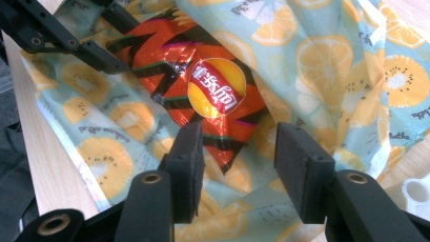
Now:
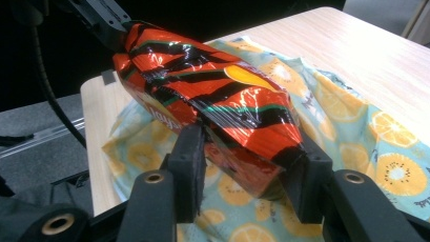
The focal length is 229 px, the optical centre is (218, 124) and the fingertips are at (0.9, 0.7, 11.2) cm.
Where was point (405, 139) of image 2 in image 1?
[412, 37]
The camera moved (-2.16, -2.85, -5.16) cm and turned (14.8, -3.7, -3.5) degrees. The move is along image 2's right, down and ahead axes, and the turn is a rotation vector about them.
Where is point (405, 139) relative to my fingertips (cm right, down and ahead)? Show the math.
Match in image 1: (412, 37)
Lens distortion: small
Corrected for the turn = (412, 37) rotated by (-14.8, 3.7, 3.5) degrees = (430, 109)
Disparity in y = 109 − 139 = -30 px
Pixels from centre = 109 − 124 = -15 px
Depth = (focal length × move down − pixels from centre × move ahead) ÷ disparity = (229 × (-2.85) − (-15) × (-5.16)) ÷ (-30) = (-652.65 − 77.4) ÷ (-30) = -730.05 ÷ (-30) = 24.3 cm
Right of the camera ≈ 20.0 cm
Down from the camera ≈ 1.6 cm
From the fingertips = (right, down, depth) − fingertips = (20.0, 1.6, 24.3) − (0.9, 0.7, 11.2) = (19.1, 0.9, 13.1) cm
Between the fingers? no
